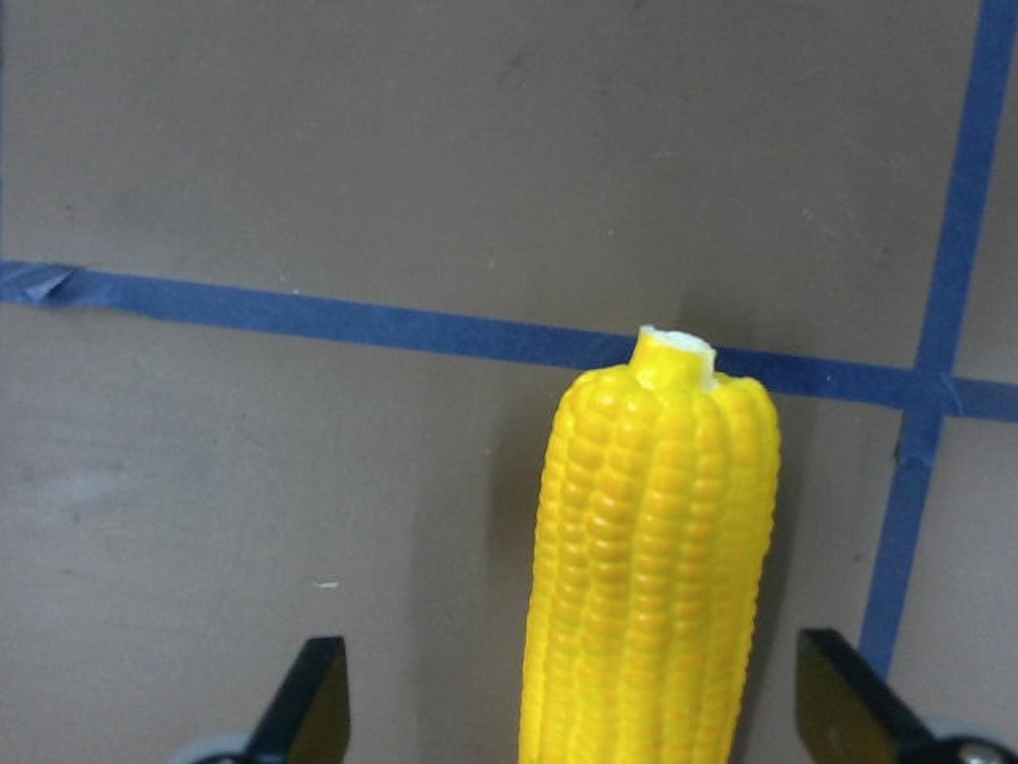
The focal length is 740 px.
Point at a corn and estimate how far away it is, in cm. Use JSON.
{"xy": [659, 481], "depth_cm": 14.3}
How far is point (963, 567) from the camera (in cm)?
19.4
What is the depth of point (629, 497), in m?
0.143
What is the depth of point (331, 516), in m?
0.187
